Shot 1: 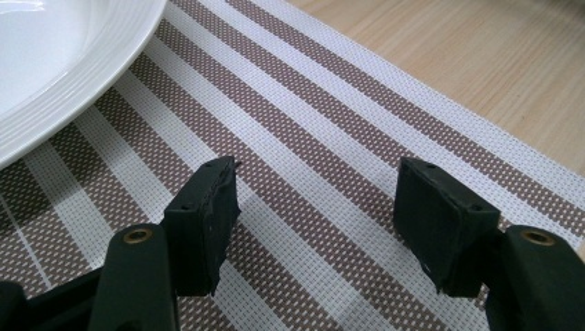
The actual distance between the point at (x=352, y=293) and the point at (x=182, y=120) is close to 9.5 cm.
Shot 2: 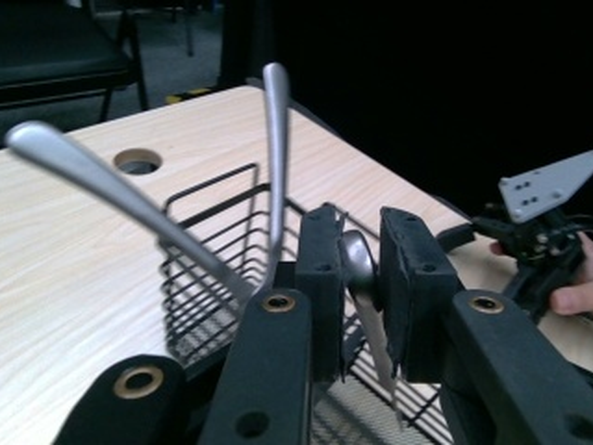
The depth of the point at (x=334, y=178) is 49.3 cm.
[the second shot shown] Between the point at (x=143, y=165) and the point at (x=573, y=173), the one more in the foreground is the point at (x=573, y=173).
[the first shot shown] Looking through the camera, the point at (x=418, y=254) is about 8.0 cm away.
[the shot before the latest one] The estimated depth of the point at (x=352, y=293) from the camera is 9.4 cm.
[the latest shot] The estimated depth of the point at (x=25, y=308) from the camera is 30.9 cm.
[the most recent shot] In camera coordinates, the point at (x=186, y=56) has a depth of 207.7 cm.
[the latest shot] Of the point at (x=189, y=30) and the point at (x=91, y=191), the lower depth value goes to the point at (x=91, y=191).
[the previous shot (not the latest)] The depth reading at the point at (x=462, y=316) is 9.0 cm.
